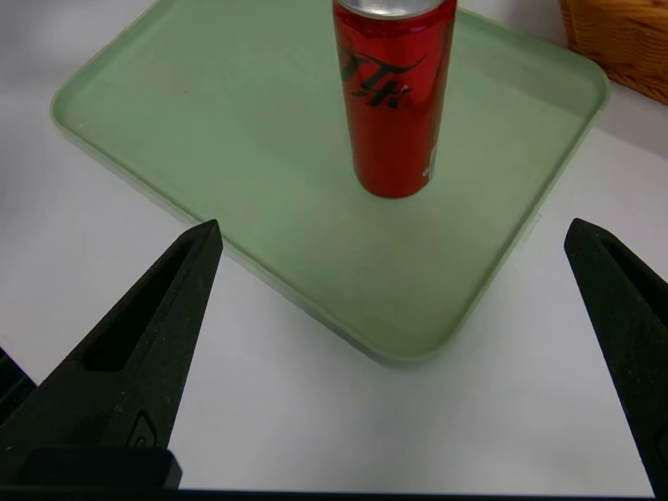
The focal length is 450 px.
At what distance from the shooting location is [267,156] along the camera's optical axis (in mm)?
342

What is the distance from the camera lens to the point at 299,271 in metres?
0.301

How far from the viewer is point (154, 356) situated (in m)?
0.081

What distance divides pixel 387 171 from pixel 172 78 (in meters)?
0.225

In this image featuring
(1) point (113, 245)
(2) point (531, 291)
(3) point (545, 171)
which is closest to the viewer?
(2) point (531, 291)

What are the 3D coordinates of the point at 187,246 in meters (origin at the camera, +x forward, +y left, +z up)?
(0.108, 0.034, 0.001)

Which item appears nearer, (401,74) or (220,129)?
(401,74)

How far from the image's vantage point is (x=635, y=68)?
0.994ft

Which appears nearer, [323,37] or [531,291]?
[531,291]

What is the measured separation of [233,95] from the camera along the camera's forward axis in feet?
1.219

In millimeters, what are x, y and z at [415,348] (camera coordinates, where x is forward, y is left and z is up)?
(269, -49, -59)

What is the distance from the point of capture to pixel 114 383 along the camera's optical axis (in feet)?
0.237

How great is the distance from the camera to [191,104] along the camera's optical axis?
37.5 cm

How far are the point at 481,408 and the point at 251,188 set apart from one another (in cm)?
21.2

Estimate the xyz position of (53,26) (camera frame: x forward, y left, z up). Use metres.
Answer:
(0.445, 0.270, 0.216)

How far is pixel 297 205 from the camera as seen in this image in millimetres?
321

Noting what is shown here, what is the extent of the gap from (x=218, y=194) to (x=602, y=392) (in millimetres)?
279

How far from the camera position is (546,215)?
293 mm

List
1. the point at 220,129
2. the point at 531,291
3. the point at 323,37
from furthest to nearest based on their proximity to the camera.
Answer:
the point at 323,37 > the point at 220,129 > the point at 531,291

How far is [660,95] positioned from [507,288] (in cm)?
18.3

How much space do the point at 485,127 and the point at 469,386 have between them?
0.603 feet

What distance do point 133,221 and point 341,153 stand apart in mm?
161

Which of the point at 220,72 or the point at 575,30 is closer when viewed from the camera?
the point at 575,30
